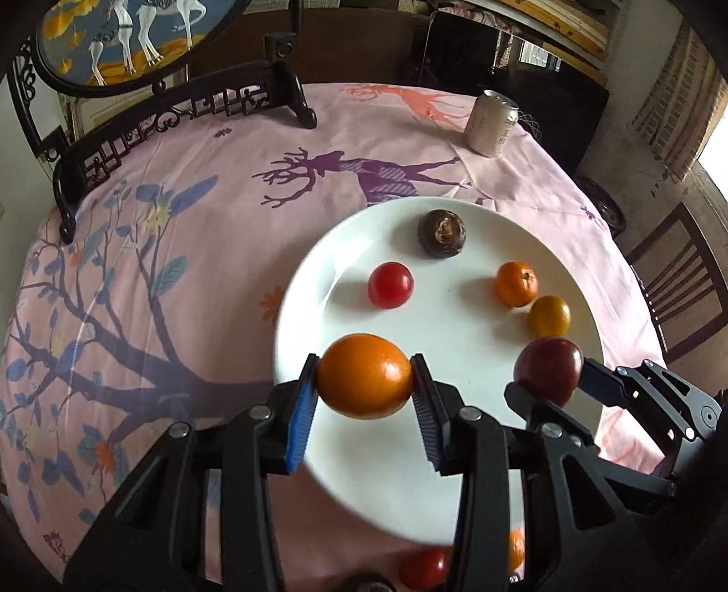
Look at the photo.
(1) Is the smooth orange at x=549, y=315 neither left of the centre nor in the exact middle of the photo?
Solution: yes
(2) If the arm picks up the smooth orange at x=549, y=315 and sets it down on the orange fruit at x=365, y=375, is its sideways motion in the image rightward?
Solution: no
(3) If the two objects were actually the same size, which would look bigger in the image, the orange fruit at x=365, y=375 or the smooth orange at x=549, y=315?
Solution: the orange fruit
